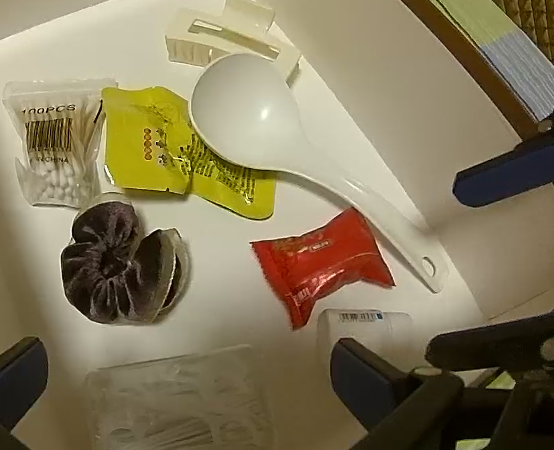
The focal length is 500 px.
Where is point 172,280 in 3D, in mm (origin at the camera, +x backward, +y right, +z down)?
(-243, -51, 27)

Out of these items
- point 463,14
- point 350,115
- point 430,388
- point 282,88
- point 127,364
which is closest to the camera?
point 430,388

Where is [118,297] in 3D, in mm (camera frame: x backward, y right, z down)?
(-219, -72, 34)

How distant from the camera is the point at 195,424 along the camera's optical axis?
0.705ft

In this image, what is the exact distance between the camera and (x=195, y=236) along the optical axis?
0.270 m

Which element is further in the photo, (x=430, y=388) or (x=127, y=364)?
(x=127, y=364)

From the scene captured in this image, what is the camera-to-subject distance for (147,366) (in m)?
0.220

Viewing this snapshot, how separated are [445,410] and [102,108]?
0.788 feet

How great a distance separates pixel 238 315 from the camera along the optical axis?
10.08 inches

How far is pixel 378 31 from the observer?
0.849 ft

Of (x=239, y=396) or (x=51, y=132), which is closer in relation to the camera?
(x=239, y=396)

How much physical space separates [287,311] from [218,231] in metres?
0.059

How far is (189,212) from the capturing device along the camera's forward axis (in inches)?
10.82

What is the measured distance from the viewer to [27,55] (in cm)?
29.8

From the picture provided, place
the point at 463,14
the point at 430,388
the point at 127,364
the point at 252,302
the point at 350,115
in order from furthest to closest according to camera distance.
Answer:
the point at 463,14 → the point at 350,115 → the point at 252,302 → the point at 127,364 → the point at 430,388

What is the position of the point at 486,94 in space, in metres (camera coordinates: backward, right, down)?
(-0.212, 0.099, -0.059)

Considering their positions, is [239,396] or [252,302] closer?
[239,396]

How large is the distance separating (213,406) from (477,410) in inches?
6.09

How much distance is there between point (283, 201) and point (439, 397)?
0.203 metres

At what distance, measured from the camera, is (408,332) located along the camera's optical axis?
0.878 feet

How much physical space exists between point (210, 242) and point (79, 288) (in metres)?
0.077

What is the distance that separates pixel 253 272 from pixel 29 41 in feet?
0.736

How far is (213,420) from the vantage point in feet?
0.715
